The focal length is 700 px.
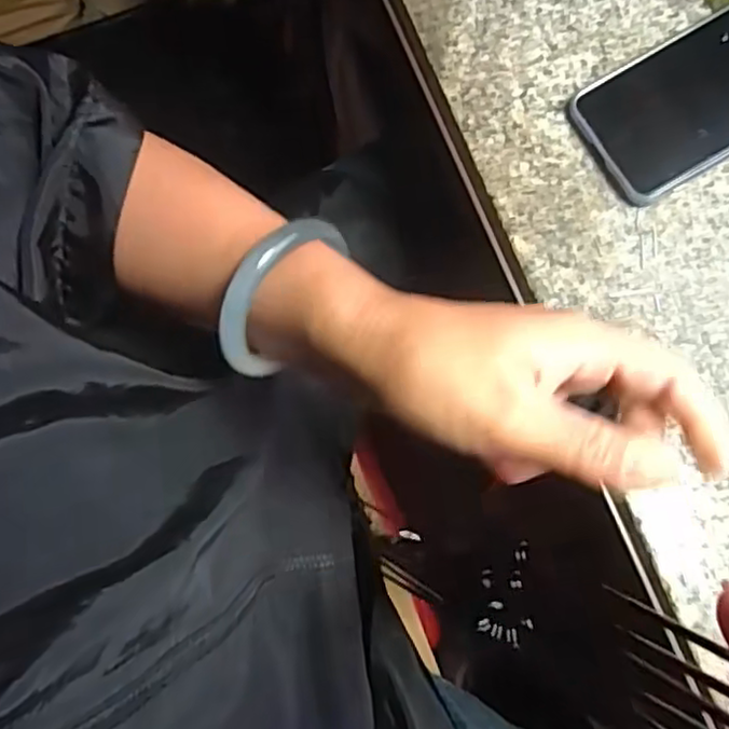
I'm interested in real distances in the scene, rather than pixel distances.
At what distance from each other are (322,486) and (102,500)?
0.548ft

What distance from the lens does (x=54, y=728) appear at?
0.726 feet

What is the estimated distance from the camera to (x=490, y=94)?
0.38 metres

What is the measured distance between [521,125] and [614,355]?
7.60 inches

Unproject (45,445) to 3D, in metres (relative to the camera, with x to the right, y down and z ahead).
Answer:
(-0.109, 0.027, 0.256)

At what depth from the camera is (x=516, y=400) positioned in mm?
224

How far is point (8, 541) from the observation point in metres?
0.24

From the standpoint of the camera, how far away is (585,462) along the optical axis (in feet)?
0.73

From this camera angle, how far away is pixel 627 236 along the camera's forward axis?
0.36 meters

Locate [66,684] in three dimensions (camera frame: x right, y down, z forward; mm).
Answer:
(-87, 92, 226)

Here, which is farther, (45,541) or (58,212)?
(58,212)

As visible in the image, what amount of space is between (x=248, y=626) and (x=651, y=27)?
1.290 feet

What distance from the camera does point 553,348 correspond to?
0.766 feet

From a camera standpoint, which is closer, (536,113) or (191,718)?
(191,718)

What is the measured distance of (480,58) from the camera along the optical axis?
0.39m

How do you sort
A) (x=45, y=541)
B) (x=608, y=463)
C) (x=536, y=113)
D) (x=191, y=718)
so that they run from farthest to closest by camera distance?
(x=536, y=113) → (x=191, y=718) → (x=45, y=541) → (x=608, y=463)

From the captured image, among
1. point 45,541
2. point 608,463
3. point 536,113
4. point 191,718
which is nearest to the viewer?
point 608,463

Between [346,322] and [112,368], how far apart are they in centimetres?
9.6

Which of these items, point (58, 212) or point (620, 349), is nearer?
point (620, 349)

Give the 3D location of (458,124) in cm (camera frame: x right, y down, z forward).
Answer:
(5.4, -13.7, 38.0)

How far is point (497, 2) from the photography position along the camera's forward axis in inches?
15.51

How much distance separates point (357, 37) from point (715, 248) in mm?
513

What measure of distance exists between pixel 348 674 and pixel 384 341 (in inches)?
10.50
